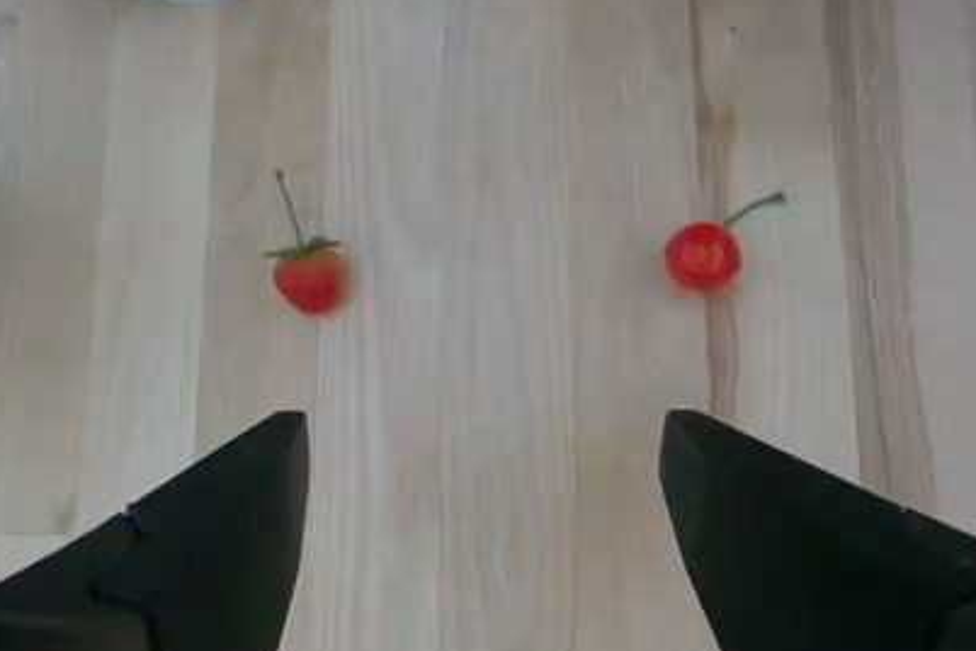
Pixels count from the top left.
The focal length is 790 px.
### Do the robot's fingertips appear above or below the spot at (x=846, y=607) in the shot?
In the shot, the robot's fingertips are above the spot at (x=846, y=607).

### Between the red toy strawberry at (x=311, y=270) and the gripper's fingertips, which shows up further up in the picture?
In the picture, the red toy strawberry at (x=311, y=270) appears further up.

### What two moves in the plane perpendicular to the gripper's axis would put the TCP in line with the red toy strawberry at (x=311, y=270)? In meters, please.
You'd move 0.050 meters left and 0.028 meters down.

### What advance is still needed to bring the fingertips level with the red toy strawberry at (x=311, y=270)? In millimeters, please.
Roughly 180 millimeters ahead of the tips.

